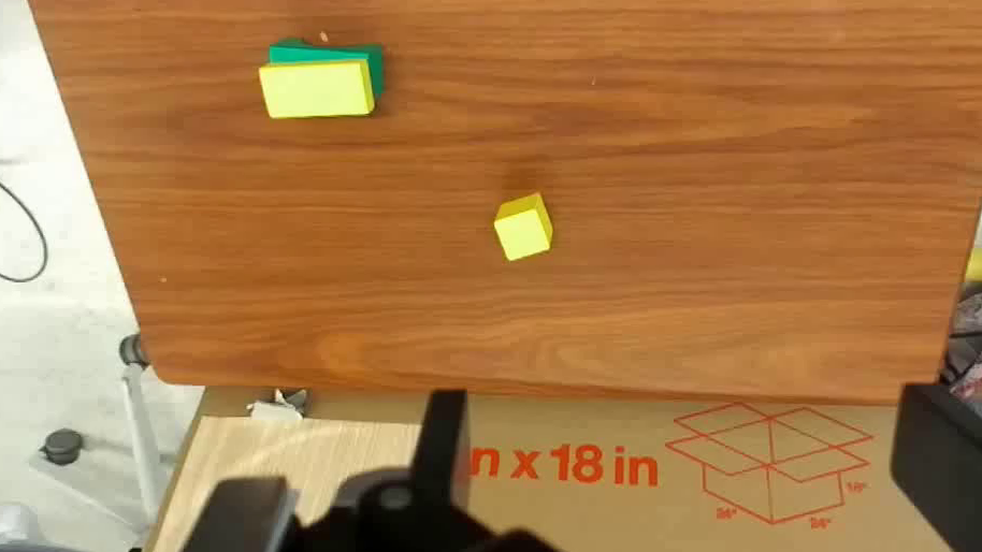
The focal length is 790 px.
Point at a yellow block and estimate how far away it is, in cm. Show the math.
Location: (316, 91)
Opposite edges: (263, 92), (370, 86)
Size in pixels = √((370 − 263)² + (92 − 86)²) = 107 px
Actual size ≈ 6.3 cm
Depth = focal length × actual size / size in pixels = 790 × 6.3 / 107 = 46.5 cm
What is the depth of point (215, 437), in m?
0.64
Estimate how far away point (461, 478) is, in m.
0.14
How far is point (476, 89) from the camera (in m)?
0.49
